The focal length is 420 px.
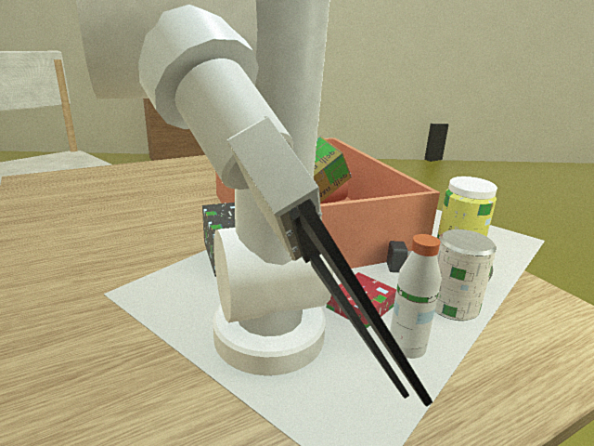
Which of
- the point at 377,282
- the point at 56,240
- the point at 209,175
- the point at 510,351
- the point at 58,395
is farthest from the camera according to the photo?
the point at 209,175

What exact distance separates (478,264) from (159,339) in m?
0.420

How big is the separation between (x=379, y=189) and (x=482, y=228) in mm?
244

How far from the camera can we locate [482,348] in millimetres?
543

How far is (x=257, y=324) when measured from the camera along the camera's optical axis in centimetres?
48.8

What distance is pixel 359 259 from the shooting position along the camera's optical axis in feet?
2.324

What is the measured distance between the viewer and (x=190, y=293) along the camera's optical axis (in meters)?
0.627

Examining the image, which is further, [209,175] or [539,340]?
[209,175]

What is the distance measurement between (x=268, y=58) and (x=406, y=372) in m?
0.266

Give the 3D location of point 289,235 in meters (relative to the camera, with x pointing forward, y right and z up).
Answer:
(0.248, -0.005, -0.007)

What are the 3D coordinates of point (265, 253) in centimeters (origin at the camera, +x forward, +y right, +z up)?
(44.2, -3.2, -3.1)

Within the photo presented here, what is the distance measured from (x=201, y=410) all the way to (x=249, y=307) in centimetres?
11.6

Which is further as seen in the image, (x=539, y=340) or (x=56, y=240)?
(x=56, y=240)

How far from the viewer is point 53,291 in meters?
0.621

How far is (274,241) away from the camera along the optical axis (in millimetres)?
435

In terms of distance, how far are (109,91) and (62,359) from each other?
34.6 cm

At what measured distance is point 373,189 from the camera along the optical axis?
0.894 meters

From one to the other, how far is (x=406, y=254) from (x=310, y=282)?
27.2 centimetres

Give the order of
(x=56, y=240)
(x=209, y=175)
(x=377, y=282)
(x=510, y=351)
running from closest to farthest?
(x=510, y=351) → (x=377, y=282) → (x=56, y=240) → (x=209, y=175)

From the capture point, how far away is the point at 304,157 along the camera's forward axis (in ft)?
1.320

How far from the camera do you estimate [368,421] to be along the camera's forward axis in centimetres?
43.2

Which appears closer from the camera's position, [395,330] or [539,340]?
[395,330]

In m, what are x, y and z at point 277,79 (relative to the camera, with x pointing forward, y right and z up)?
(0.357, -0.016, 0.121)
